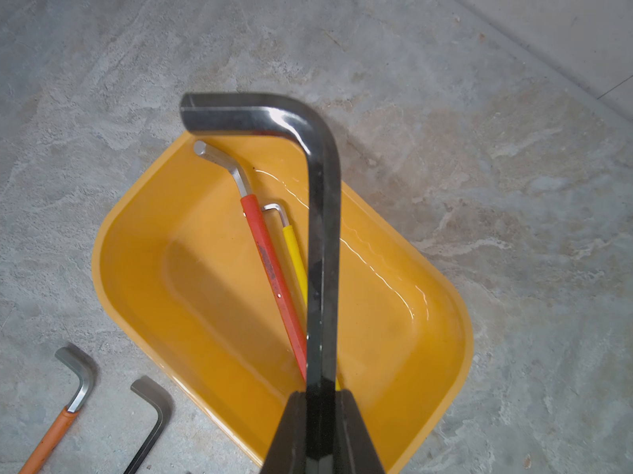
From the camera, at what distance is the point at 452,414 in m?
0.232

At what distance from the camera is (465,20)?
0.290 metres

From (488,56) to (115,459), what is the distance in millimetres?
509

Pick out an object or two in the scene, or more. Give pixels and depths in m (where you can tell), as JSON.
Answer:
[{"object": "yellow hex key", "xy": [293, 245], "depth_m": 0.242}, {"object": "big black hex key", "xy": [323, 245]}, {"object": "red hex key", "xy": [275, 279], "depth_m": 0.232}]

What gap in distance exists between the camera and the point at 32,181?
262 mm

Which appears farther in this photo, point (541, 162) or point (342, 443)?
point (541, 162)

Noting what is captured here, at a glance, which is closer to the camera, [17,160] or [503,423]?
[503,423]

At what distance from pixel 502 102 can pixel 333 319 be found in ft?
1.006

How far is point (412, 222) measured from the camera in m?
0.258

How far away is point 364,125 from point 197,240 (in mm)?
194

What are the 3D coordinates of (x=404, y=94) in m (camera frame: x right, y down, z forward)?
(0.091, -0.136, 0.278)

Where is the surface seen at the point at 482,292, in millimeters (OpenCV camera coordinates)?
(158, 50, 248)

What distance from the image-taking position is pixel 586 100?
281 mm

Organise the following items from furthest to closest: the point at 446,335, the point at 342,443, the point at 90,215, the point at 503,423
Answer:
the point at 90,215
the point at 503,423
the point at 446,335
the point at 342,443

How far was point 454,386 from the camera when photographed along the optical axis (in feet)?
0.561

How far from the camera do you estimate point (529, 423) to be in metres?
0.232

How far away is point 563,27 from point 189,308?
1.390ft

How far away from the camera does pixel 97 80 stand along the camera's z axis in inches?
10.91
